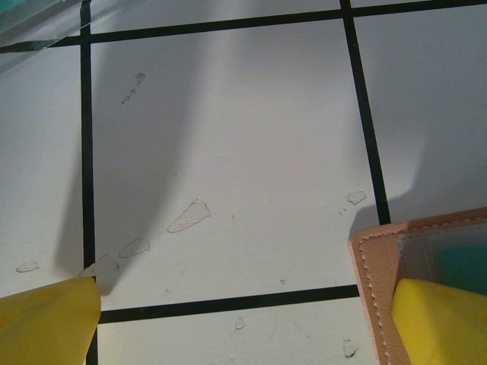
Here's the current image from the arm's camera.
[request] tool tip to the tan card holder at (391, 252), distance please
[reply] Approximately 4.9 centimetres.
